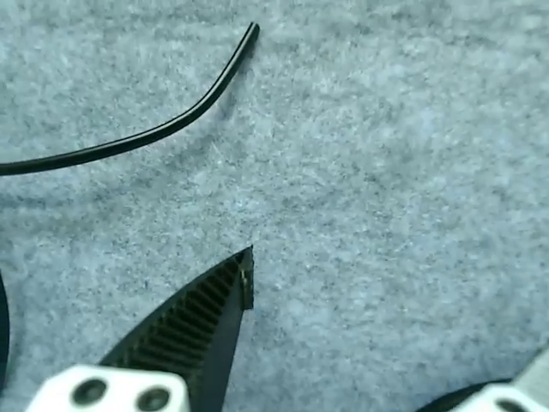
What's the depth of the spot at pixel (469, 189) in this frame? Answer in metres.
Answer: 0.121 metres.
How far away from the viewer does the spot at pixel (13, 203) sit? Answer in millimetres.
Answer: 147 millimetres.
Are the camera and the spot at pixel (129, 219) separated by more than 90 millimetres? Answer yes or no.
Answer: Yes.
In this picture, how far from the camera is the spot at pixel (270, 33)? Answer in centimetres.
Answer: 12.3 centimetres.
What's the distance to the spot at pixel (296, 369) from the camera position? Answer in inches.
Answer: 5.5 inches.
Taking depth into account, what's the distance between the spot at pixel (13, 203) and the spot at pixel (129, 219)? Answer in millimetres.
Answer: 47 millimetres.
